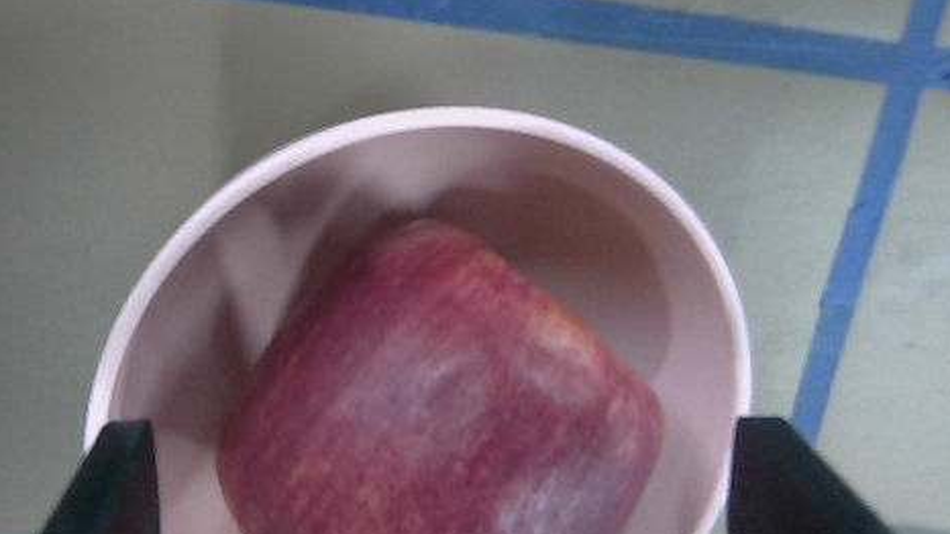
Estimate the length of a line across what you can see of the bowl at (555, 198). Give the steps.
Real size ≈ 11.8 cm
Edge pixels: (88, 408), (747, 408)
Size in the image = 747 - 88 = 659 px
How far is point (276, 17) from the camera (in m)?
0.194
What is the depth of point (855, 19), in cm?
22.0
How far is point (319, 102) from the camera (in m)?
0.201
